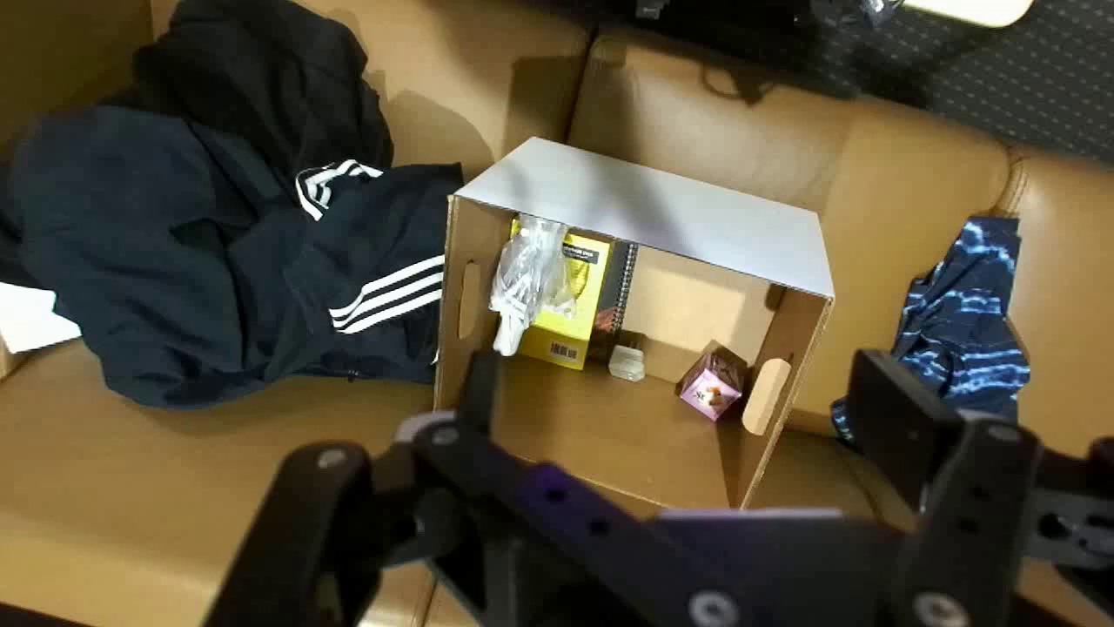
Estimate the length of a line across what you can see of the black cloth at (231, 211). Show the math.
True span ≈ 43.6 cm
Edge pixels: (131, 88), (365, 377)
Apparent span = sqrt((365 - 131)^2 + (377 - 88)^2) = 372 px
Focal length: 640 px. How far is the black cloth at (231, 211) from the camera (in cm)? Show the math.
Distance = focal length * true span / apparent span = 640 * 43.6 / 372 = 75.0 cm
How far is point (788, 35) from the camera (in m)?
1.094
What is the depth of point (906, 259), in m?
0.818
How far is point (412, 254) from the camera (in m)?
0.771
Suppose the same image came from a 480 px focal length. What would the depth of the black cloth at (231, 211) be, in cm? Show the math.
Distance = focal length * true span / apparent span = 480 * 43.6 / 372 = 56.3 cm
